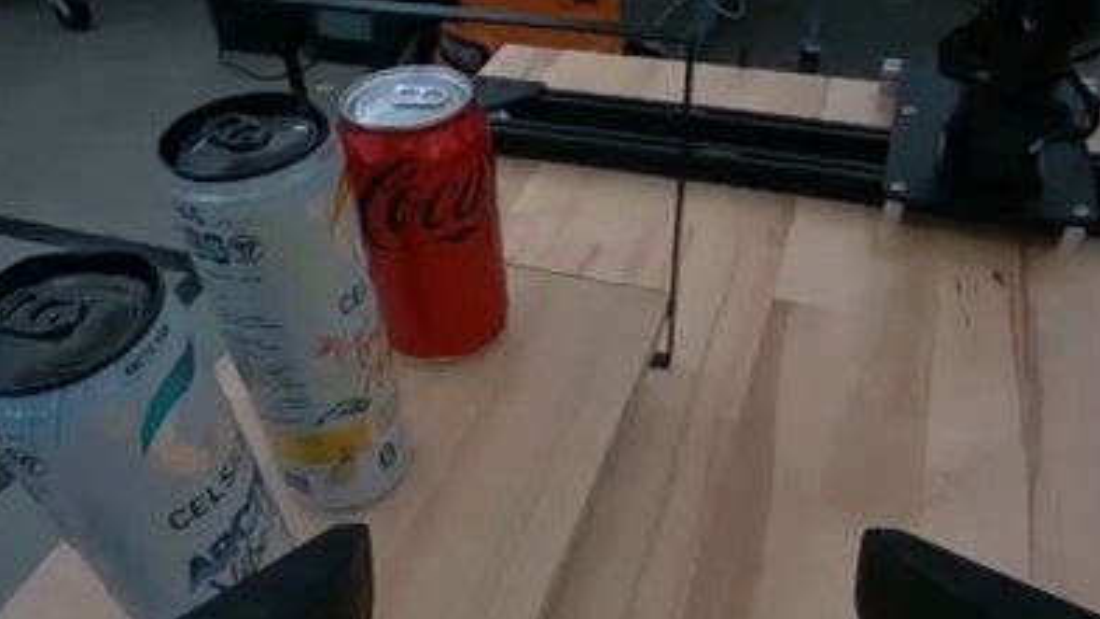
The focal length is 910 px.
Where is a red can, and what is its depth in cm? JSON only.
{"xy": [418, 141], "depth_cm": 35.5}
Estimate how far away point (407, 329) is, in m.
0.417
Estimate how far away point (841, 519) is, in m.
0.418
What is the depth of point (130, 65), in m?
2.989
